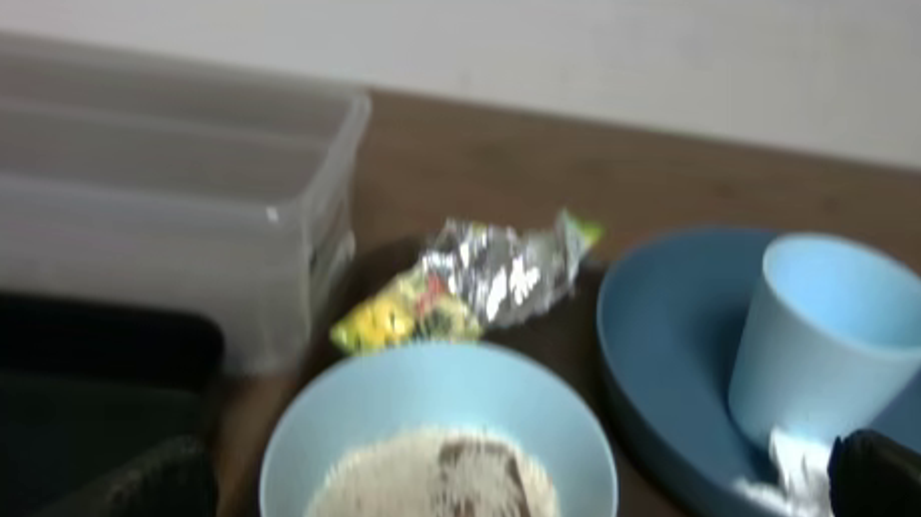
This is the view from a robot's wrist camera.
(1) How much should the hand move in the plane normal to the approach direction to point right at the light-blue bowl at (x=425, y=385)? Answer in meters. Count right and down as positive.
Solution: -0.042, 0.105
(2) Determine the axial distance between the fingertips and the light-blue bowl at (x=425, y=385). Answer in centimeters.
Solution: 14.9
